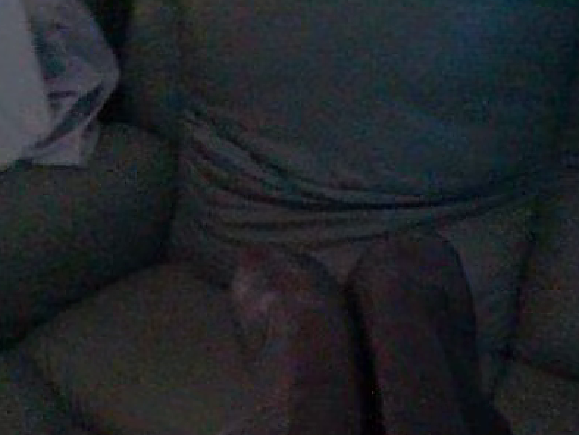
Pixel (x=12, y=279) has a depth from the camera of 637 mm.
Pixel (x=381, y=41) has a depth from the camera of 594 mm.
Pixel (x=146, y=318) has a depth from the camera of 654 mm.
Pixel (x=60, y=406) has a depth from the camera of 551 mm.
Pixel (x=385, y=335) has a depth from the camera of 71 mm.
Pixel (x=11, y=108) has a depth from the camera of 716 mm.
A straight line from pixel (x=146, y=318) to pixel (x=11, y=108) would be 295 mm long.
The real-world distance between pixel (x=60, y=406) and pixel (x=385, y=335) is approximately 553 mm.
